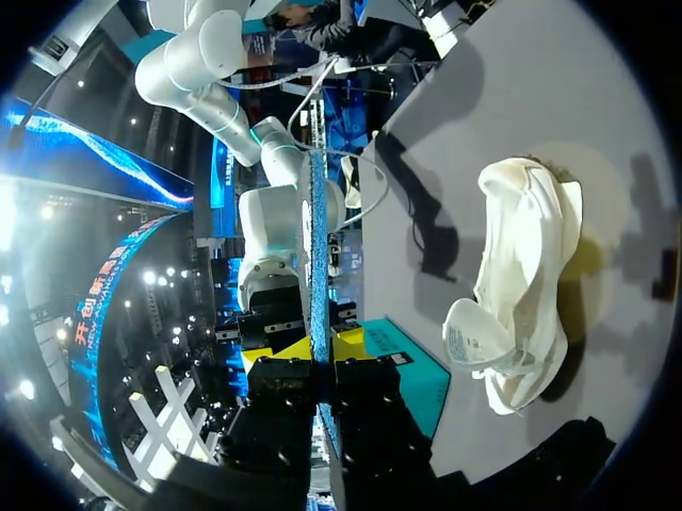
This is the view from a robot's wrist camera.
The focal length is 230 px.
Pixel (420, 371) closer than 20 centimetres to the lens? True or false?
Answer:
False
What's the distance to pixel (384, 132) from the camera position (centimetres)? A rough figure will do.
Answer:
The camera is 61 centimetres from pixel (384, 132).
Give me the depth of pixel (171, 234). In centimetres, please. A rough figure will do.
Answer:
I'd say 460 centimetres.
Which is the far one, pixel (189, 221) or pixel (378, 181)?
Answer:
Pixel (189, 221), I'd say.
